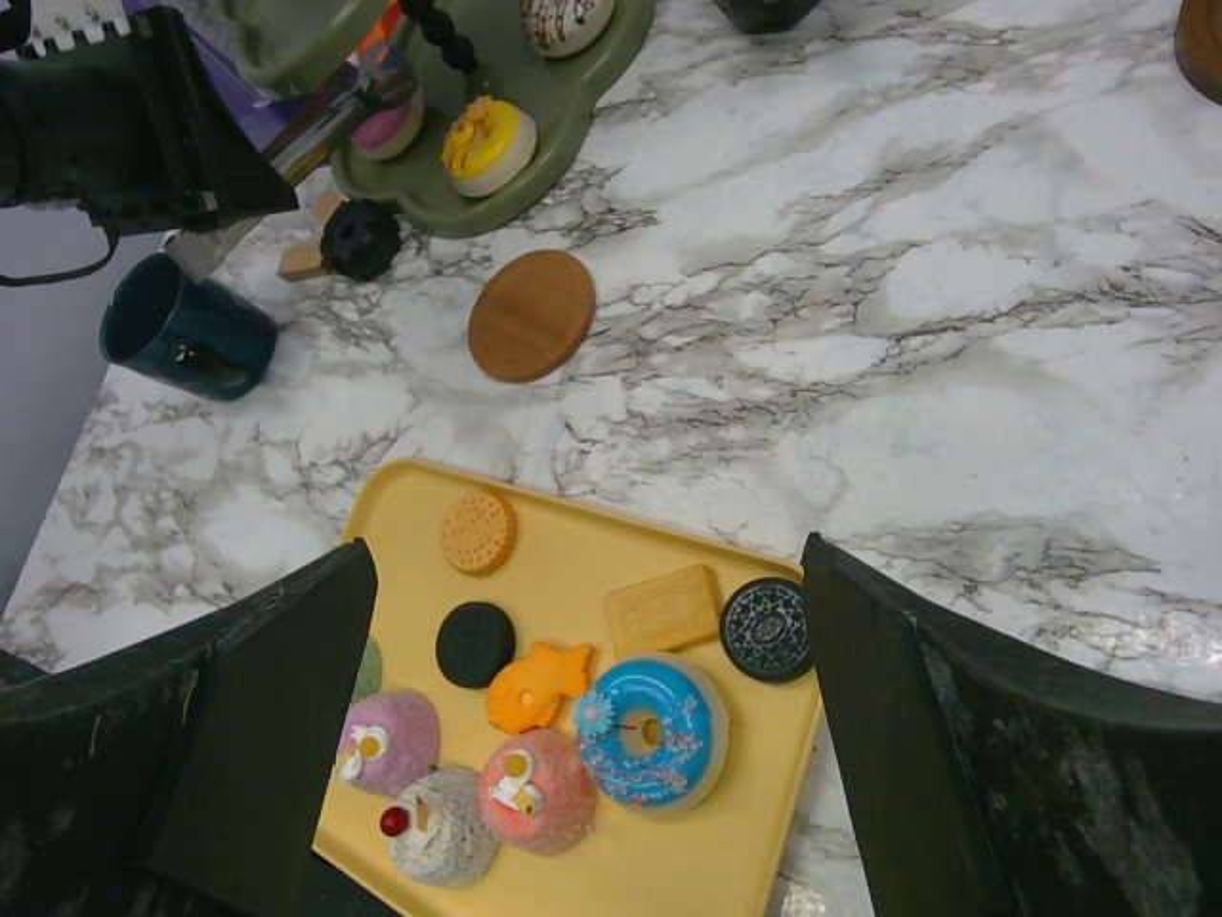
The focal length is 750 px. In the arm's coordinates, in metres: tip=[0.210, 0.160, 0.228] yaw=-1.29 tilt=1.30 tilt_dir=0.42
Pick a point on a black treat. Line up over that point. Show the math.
Black treat: at (766, 640)
Spot straight below the gripper: (824, 676)
Offset right in the image ≈ -0.021 m
Offset up in the image ≈ 0.015 m
Image right, in the arm's axes = (cos(yaw), sin(yaw)) = (cos(-1.29), sin(-1.29)) = (0.277, -0.961)
Image up, in the arm's axes = (-sin(yaw), cos(yaw)) = (0.961, 0.277)
Move = offset right * image right + offset up * image up = -0.021 * (0.277, -0.961) + 0.015 * (0.961, 0.277) = (0.009, 0.024) m
New position = tip + move = (0.210, 0.160) + (0.009, 0.024) = (0.219, 0.184) m
Length of the move = sqrt(0.009^2 + 0.024^2) = 0.026 m
Lined up before the move (within 0.02 m)? 0.026 >= 0.02, so no
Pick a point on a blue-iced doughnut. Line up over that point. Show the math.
Blue-iced doughnut: at (652, 721)
Spot straight below the gripper: (824, 676)
Offset right in the image ≈ -0.071 m
Offset up in the image ≈ -0.017 m
Image right, in the arm's axes = (cos(yaw), sin(yaw)) = (cos(-1.29), sin(-1.29)) = (0.277, -0.961)
Image up, in the arm's axes = (-sin(yaw), cos(yaw)) = (0.961, 0.277)
Move = offset right * image right + offset up * image up = -0.071 * (0.277, -0.961) + (-0.017) * (0.961, 0.277) = (-0.036, 0.064) m
New position = tip + move = (0.210, 0.160) + (-0.036, 0.064) = (0.174, 0.224) m
Length of the move = sqrt((-0.036)^2 + 0.064^2) = 0.073 m
Lined up before the move (within 0.02 m)? 0.073 >= 0.02, so no
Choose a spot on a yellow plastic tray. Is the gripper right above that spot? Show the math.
Yellow plastic tray: at (707, 860)
Spot straight below the gripper: (824, 676)
Offset right in the image ≈ -0.060 m
Offset up in the image ≈ -0.073 m
Image right, in the arm's axes = (cos(yaw), sin(yaw)) = (cos(-1.29), sin(-1.29)) = (0.277, -0.961)
Image up, in the arm's axes = (-sin(yaw), cos(yaw)) = (0.961, 0.277)
Move = offset right * image right + offset up * image up = -0.060 * (0.277, -0.961) + (-0.073) * (0.961, 0.277) = (-0.087, 0.037) m
New position = tip + move = (0.210, 0.160) + (-0.087, 0.037) = (0.123, 0.197) m
Length of the move = sqrt((-0.087)^2 + 0.037^2) = 0.095 m
Lined up (within 0.02 m)? 0.095 >= 0.02, so no
